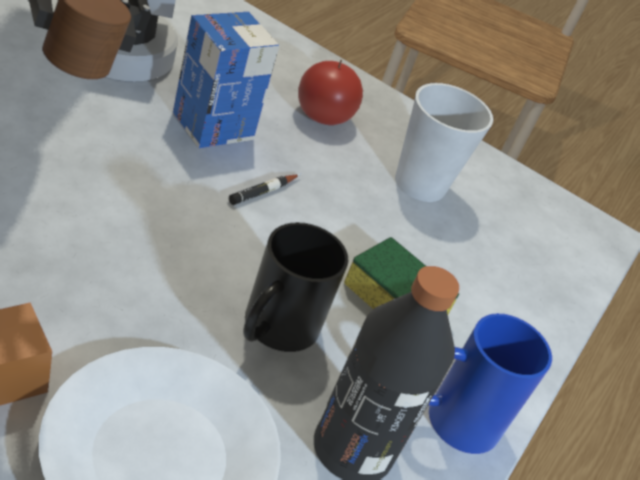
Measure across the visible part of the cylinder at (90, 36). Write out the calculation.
True size ≈ 4.2 cm
Endpoints: (51, 22), (119, 46)
Size in pixels = √((119 − 51)² + (46 − 22)²) = 72 px
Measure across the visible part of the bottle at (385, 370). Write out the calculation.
True size ≈ 6.7 cm
Endpoints: (350, 352), (433, 394)
Size in pixels = √((433 − 350)² + (394 − 352)²) = 93 px
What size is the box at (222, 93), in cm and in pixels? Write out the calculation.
True size ≈ 14.3 cm
Endpoints: (213, 145), (238, 12)
Size in pixels = √((238 − 213)² + (145 − 12)²) = 135 px
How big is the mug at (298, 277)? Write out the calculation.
True size ≈ 11.4 cm
Endpoints: (275, 349), (316, 226)
Size in pixels = √((316 − 275)² + (349 − 226)²) = 130 px
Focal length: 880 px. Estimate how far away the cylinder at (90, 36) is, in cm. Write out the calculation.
Distance = focal length × true size / size in pixels = 880 × 4.2 / 72 = 51.3 cm
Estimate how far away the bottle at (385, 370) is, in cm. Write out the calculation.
Distance = focal length × true size / size in pixels = 880 × 6.7 / 93 = 63.4 cm
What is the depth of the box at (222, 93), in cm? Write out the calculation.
Distance = focal length × true size / size in pixels = 880 × 14.3 / 135 = 93.2 cm
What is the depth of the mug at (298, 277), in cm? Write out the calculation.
Distance = focal length × true size / size in pixels = 880 × 11.4 / 130 = 77.2 cm
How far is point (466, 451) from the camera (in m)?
0.75
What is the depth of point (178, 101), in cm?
97.1
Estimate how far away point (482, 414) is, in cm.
71.5
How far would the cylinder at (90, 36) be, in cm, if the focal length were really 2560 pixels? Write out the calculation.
Distance = focal length × true size / size in pixels = 2560 × 4.2 / 72 = 149.3 cm
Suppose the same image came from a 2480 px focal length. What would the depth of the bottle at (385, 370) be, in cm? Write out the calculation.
Distance = focal length × true size / size in pixels = 2480 × 6.7 / 93 = 178.7 cm
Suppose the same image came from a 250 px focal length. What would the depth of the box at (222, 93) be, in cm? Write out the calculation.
Distance = focal length × true size / size in pixels = 250 × 14.3 / 135 = 26.5 cm
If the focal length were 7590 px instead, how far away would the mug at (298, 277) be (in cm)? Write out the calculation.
Distance = focal length × true size / size in pixels = 7590 × 11.4 / 130 = 665.6 cm
